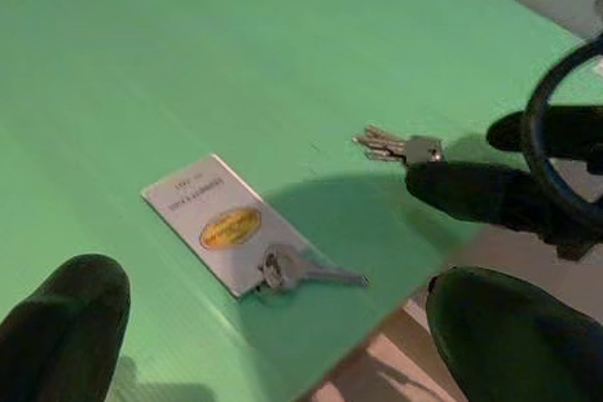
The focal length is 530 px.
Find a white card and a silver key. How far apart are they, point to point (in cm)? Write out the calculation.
White card: at (205, 202), depth ≈ 27.9 cm
Silver key: at (383, 146), depth ≈ 30.7 cm
Gap across the image ≈ 10.8 cm
Depth gap = 30.7 - 27.9 = 2.8 cm
Total distance = √(gap across the image² + depth gap²) = √(10.8² + 2.8²) = 11.2 cm
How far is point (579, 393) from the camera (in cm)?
6.5
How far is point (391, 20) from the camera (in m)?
0.374
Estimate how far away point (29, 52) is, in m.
0.335
